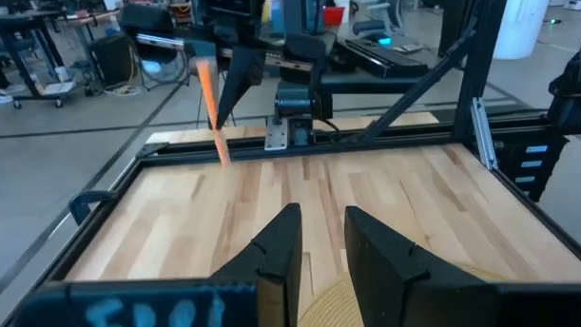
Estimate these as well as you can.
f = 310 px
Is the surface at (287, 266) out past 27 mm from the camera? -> Yes.
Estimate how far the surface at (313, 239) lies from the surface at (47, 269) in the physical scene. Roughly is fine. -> ~390 mm.
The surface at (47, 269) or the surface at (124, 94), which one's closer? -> The surface at (47, 269).
